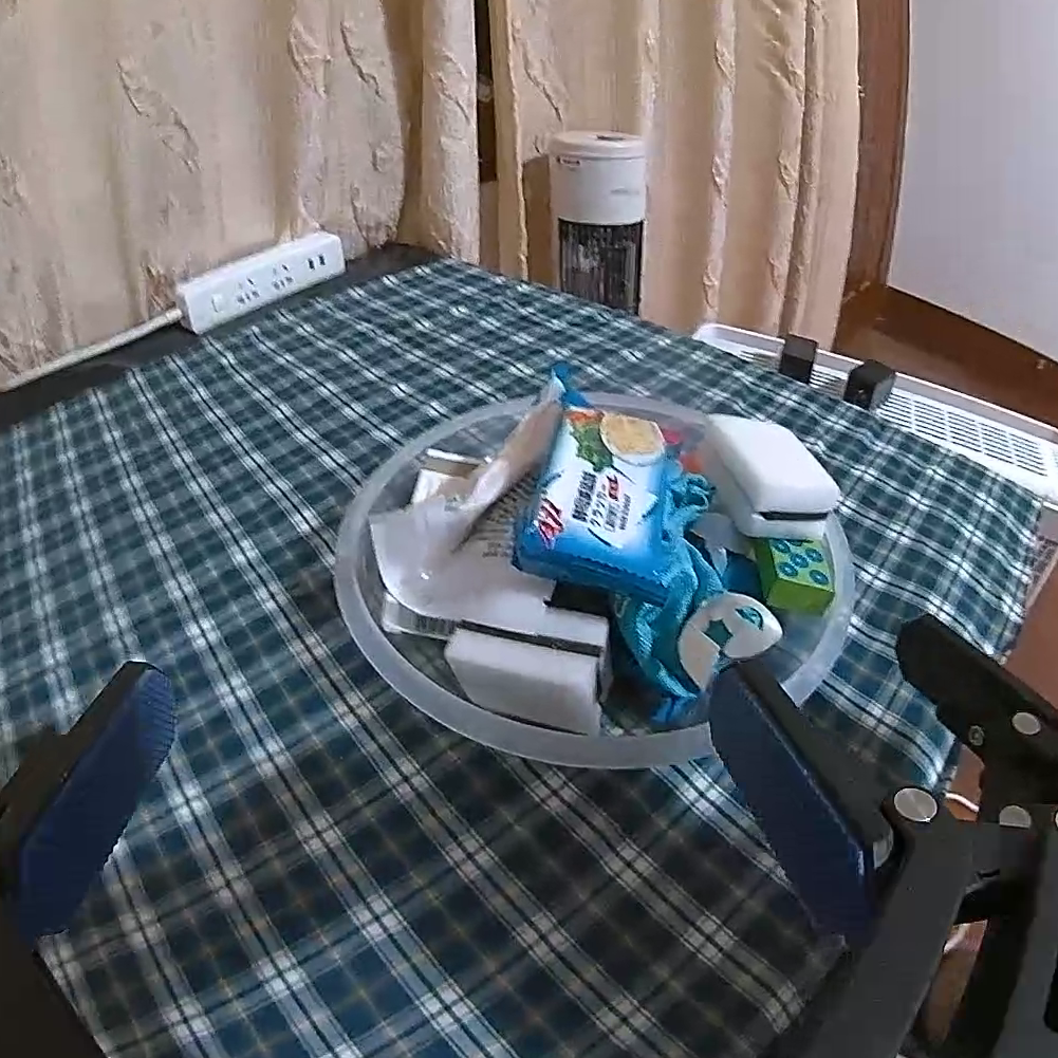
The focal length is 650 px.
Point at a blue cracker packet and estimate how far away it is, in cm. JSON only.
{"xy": [591, 527], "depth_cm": 21.1}
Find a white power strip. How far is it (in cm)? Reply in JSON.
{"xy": [280, 270], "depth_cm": 63.2}
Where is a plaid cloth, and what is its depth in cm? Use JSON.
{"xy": [333, 890], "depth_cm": 18.9}
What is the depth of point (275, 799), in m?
0.219
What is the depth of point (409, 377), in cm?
47.1
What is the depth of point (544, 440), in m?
0.272
